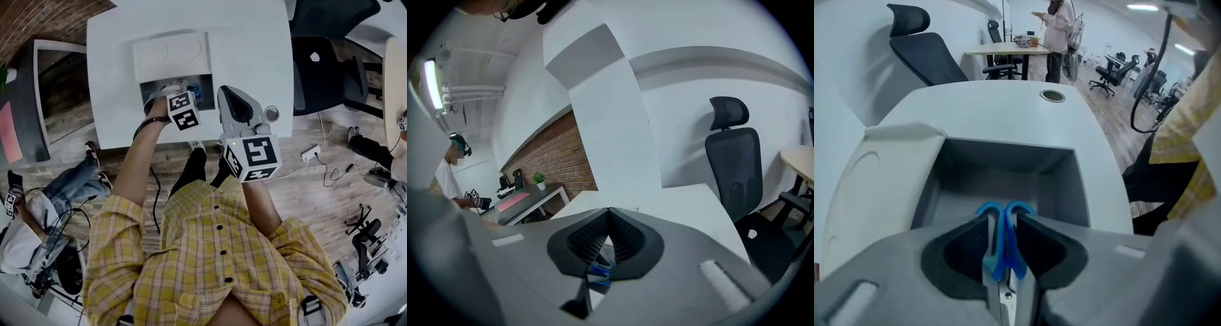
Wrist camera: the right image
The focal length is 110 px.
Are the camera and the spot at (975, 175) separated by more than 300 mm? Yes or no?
No

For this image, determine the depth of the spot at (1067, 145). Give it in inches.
About 7.1 in.

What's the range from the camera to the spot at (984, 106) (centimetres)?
Looks like 22.5 cm.

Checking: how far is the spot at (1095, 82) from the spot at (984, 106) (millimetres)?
roughly 2638 mm

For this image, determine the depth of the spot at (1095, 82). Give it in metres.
Maybe 1.751 m.

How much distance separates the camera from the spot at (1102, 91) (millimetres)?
1754 mm.

